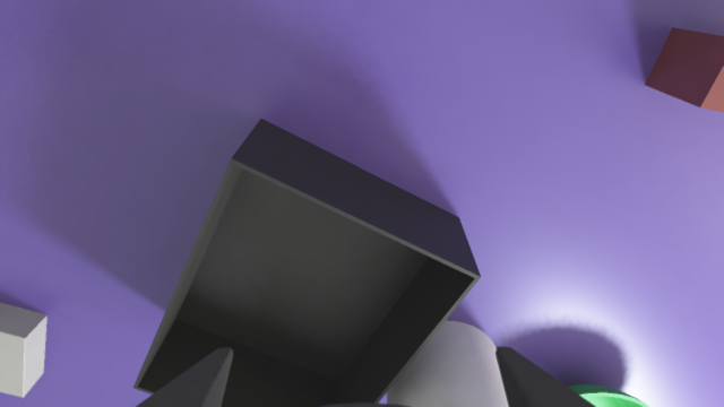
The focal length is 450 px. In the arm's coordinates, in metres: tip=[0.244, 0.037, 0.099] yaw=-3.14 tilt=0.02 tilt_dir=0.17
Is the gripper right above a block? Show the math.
Block: at (20, 348)
Going straight down, the gripper lands at: (366, 184)
Offset right in the image: about -0.233 m
Offset up in the image: about -0.114 m
Image right, in the arm's axes = (cos(yaw), sin(yaw)) = (cos(-3.14), sin(-3.14)) = (-1.000, -0.002)
Image up, in the arm's axes = (-sin(yaw), cos(yaw)) = (0.002, -1.000)
Move = offset right * image right + offset up * image up = -0.233 * (-1.000, -0.002) + (-0.114) * (0.002, -1.000) = (0.233, 0.114) m
New position = tip + move = (0.244, 0.037) + (0.233, 0.114) = (0.477, 0.151) m
Length of the move = sqrt(0.233^2 + 0.114^2) = 0.259 m
Lined up (within 0.02 m)? 0.259 >= 0.02, so no
